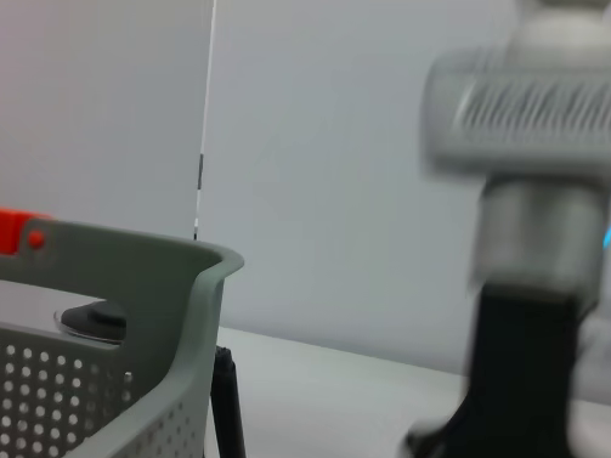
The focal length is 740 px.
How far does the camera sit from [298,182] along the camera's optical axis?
2.767ft

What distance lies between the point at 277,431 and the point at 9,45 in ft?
1.959

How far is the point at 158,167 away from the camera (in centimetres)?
88.0

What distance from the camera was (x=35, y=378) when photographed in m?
0.389

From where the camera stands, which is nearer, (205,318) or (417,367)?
(205,318)

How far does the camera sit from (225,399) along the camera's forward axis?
44.9 centimetres

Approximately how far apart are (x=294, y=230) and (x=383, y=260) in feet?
0.352

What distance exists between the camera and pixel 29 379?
389 millimetres

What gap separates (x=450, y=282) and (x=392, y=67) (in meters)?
0.242

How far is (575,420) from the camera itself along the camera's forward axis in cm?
70.4

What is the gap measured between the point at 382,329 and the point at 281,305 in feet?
0.395

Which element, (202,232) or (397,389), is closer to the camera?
(397,389)

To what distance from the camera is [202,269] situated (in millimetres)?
353

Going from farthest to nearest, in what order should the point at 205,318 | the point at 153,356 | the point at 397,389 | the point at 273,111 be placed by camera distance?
the point at 273,111 > the point at 397,389 > the point at 153,356 > the point at 205,318

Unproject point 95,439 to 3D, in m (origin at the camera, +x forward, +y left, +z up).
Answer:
(0.215, 0.061, -0.062)

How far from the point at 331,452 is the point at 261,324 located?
0.314m

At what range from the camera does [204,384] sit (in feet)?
1.032

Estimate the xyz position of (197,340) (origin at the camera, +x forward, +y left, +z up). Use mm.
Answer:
(278, 41, -42)

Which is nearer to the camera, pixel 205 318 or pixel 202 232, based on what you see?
pixel 205 318

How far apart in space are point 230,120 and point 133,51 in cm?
14.2

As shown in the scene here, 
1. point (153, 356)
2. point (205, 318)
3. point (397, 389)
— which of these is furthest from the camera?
point (397, 389)

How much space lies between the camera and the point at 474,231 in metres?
0.805

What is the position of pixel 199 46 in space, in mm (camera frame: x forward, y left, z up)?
(849, 121, 208)
